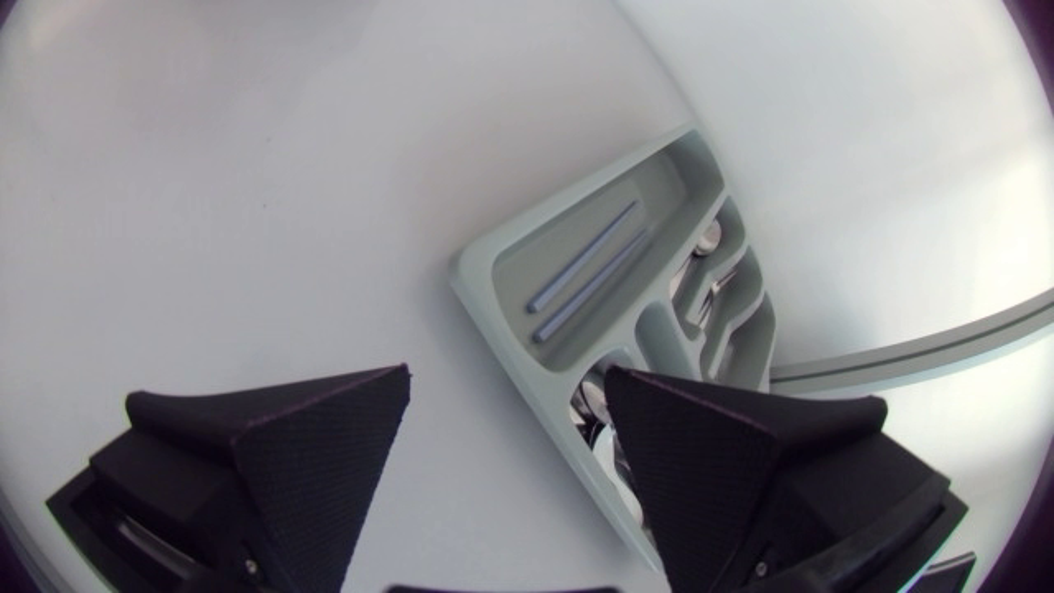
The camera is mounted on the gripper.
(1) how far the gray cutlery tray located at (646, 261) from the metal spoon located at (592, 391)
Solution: around 0.117 m
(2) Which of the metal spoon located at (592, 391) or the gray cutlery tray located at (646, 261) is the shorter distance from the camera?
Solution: the metal spoon
